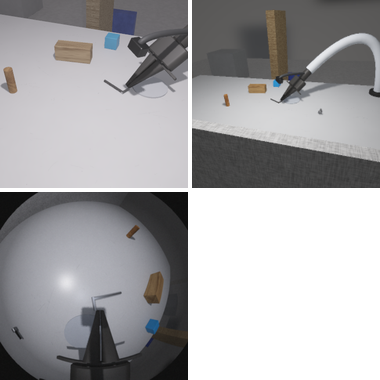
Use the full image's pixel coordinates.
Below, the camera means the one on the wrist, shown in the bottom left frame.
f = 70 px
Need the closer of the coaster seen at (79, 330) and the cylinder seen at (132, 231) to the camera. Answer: coaster
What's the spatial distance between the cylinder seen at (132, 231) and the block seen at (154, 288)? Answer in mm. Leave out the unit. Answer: 207
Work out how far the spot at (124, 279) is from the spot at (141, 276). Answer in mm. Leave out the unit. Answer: 77
